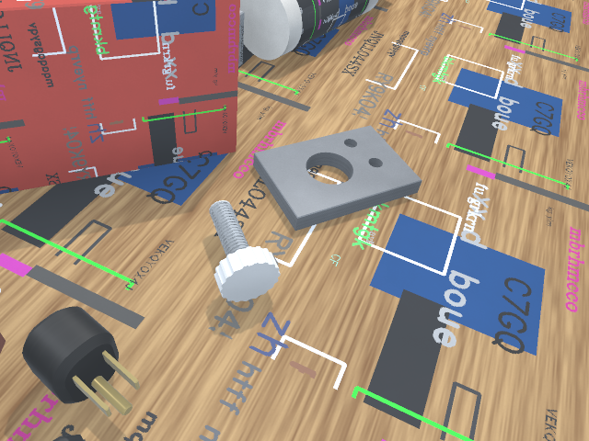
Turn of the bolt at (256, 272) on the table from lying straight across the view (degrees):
68
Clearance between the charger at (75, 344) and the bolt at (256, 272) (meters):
0.048
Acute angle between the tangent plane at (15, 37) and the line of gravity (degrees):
0
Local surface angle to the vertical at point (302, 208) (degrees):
90
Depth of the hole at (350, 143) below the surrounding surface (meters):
0.005
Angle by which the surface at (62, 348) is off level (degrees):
9
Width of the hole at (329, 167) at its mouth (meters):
0.028
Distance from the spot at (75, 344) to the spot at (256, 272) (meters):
0.078
